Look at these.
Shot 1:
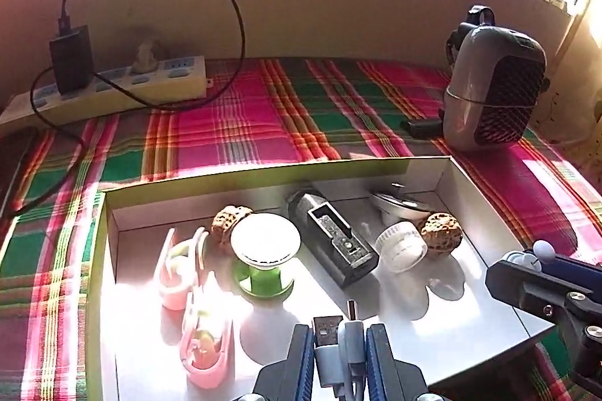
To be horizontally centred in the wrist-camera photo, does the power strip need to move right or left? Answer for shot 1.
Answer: right
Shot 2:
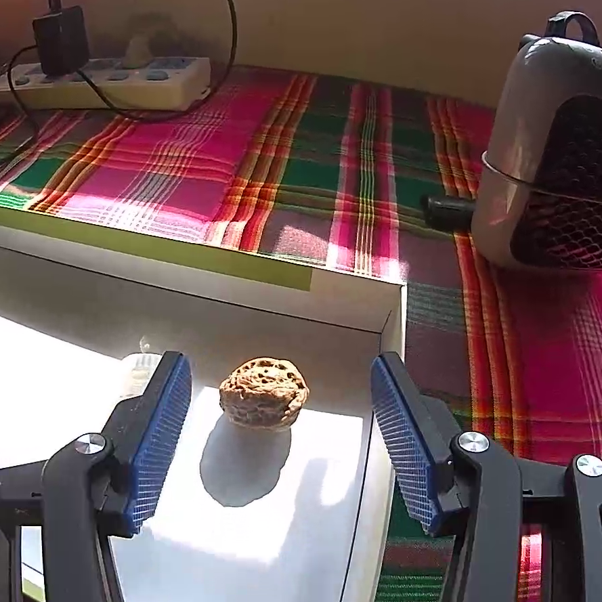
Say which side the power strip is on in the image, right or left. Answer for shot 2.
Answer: left
